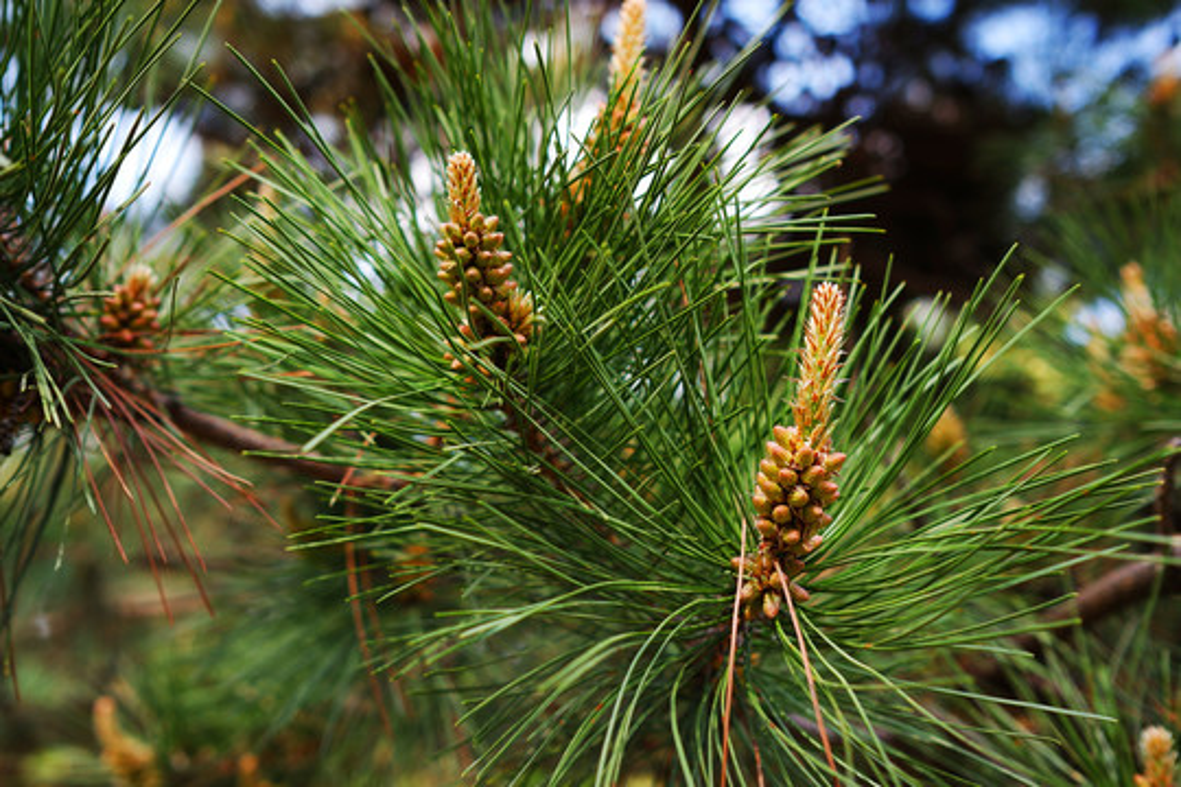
With the gripper opened to 2 centimeters, will the pine twig near (267, 447) fit between the fingers?
yes
How far does the pine twig near (267, 447) sit from the pine cone near (132, 313)? [centimeters] Just the number.
7.1
Longest side of the pine cone near (132, 313) — how long? [centimeters] Just the number.
3.0
Edge to edge, how wide is the pine cone near (132, 313)? [centimeters] Just the number.
2.0
